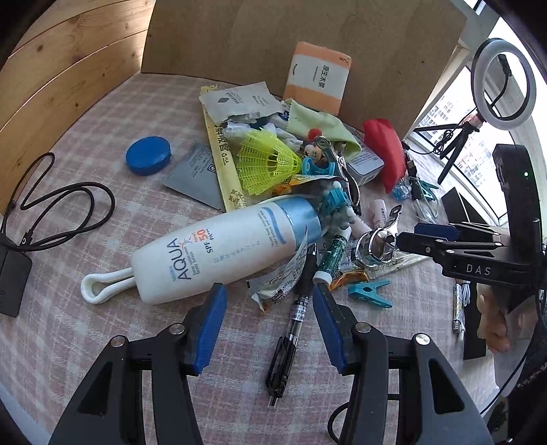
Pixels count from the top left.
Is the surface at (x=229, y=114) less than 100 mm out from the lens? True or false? False.
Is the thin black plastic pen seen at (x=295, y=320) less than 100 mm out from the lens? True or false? False.
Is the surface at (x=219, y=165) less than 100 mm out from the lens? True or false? False.
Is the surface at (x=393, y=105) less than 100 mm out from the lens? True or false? False.
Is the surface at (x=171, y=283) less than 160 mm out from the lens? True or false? True.
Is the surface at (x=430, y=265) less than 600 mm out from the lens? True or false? True.
